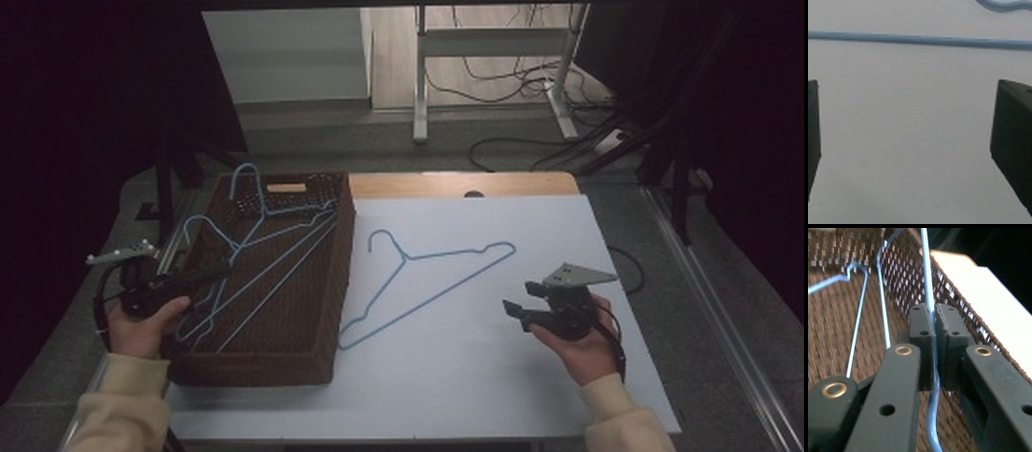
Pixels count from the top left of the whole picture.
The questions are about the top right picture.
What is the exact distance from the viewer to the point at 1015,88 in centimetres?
10.1

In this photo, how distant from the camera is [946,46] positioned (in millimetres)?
230

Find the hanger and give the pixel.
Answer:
(831,36)

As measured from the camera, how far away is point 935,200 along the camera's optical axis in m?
0.175

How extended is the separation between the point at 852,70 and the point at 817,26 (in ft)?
0.157

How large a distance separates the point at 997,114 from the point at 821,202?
0.104 meters

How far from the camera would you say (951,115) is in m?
0.202

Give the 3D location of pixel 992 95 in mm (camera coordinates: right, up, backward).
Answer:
(41, 10, -211)

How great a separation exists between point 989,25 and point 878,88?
0.295ft

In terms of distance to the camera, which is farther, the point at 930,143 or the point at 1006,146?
the point at 930,143

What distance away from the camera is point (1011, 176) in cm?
9.9

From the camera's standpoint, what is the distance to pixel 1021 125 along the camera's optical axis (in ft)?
0.307

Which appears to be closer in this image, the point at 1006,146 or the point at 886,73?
the point at 1006,146

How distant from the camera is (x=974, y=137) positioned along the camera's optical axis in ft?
0.641

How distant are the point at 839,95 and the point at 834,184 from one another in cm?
5.5

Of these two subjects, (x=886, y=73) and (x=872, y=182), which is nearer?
(x=872, y=182)

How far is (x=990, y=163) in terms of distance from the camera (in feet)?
0.616

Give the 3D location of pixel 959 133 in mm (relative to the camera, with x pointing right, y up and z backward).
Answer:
(21, -12, -196)
